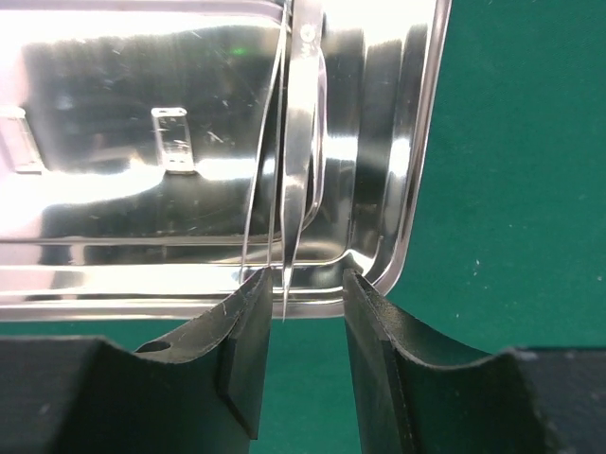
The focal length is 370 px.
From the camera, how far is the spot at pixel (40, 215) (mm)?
From the lens, the spot at pixel (40, 215) is about 157 millimetres away.
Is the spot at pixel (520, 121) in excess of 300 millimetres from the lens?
nope
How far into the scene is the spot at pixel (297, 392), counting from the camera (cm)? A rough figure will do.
The spot at pixel (297, 392) has a depth from the camera of 22 centimetres.
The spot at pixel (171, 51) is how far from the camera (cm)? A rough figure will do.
The estimated depth of the spot at pixel (171, 51) from the camera is 13 centimetres.
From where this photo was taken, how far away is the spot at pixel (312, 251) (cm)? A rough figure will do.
The spot at pixel (312, 251) is at a depth of 17 centimetres.
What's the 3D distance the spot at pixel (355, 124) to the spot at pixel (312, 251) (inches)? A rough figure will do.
The actual distance between the spot at pixel (355, 124) and the spot at pixel (312, 251) is close to 2 inches.
